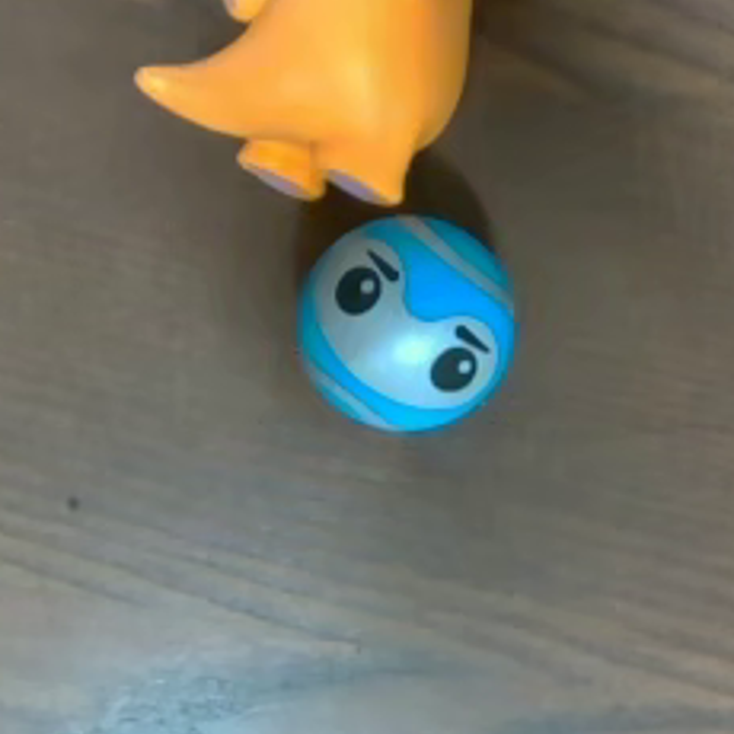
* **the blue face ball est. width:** 5.4 cm
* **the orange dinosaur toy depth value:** 26.3 cm
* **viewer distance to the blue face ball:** 25.6 cm
